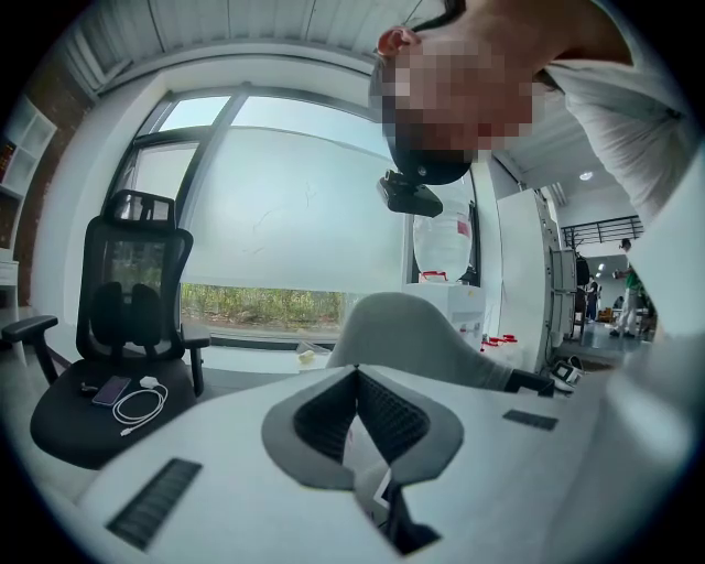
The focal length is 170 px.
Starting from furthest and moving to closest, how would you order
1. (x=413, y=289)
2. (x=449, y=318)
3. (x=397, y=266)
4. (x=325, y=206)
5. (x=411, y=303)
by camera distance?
(x=397, y=266), (x=325, y=206), (x=413, y=289), (x=449, y=318), (x=411, y=303)

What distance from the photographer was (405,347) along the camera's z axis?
1.194 feet

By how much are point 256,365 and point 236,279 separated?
1.901 feet

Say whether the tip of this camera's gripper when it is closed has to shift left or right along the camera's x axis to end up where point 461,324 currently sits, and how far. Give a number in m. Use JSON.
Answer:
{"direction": "right", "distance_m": 0.421}

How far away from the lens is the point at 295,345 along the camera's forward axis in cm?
94.9

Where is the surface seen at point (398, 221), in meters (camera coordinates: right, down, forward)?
(0.396, -0.526, 1.302)

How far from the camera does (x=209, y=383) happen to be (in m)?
0.461

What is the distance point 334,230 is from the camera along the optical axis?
114.6cm

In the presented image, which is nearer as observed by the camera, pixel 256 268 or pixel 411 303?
pixel 411 303

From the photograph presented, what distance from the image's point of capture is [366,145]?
1214 mm

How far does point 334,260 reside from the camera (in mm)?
1149

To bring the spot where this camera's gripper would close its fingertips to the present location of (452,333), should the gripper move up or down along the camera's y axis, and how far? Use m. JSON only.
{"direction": "down", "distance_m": 0.076}

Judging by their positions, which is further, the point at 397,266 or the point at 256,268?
the point at 397,266

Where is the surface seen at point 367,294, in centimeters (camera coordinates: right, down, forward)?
(12.5, 7.1, 122.5)

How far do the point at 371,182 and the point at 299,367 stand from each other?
4.590 ft

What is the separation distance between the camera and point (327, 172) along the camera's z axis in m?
1.121

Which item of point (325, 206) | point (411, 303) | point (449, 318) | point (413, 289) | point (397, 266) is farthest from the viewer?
point (397, 266)

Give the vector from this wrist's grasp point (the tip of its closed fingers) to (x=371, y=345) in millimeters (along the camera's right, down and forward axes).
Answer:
(37, 75, 231)

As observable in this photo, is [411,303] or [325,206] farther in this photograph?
[325,206]

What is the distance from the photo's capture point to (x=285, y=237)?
41.30 inches

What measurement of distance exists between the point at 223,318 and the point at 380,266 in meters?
1.203

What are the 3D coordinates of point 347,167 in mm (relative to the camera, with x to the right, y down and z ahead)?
(-23, -937, 1167)

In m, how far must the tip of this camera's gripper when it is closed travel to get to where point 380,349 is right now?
0.257

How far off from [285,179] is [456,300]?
1.280m

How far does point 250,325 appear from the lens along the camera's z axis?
3.390 ft

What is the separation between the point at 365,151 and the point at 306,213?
796 millimetres

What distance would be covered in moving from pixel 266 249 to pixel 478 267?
1970 millimetres
